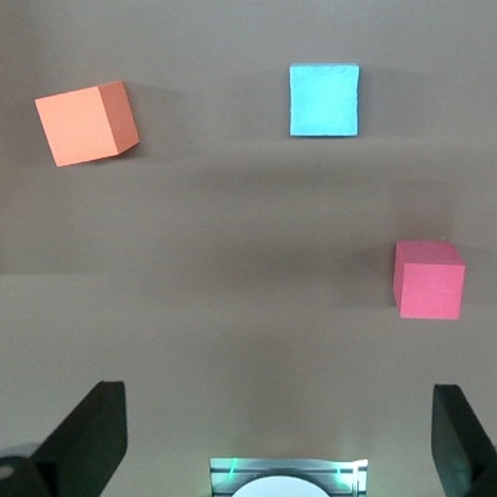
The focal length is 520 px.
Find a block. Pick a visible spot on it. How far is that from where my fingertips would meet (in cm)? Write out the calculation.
Where the fingertips would meet: pixel (281, 396), depth ~ 16.4 cm
Block: pixel (87, 122), depth ~ 45.7 cm
Ahead = object depth - fingertip depth = 45.7 - 16.4 = 29.3 cm
Right of the fingertips ~ -18.9 cm
Down from the fingertips ~ -12.9 cm
Straight-line distance = sqrt(ahead**2 + right**2 + down**2) = sqrt(29.3**2 + (-18.9)**2 + (-12.9)**2) = 37.2 cm
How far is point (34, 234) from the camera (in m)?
0.553
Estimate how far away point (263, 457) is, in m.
0.634
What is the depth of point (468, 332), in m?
0.580
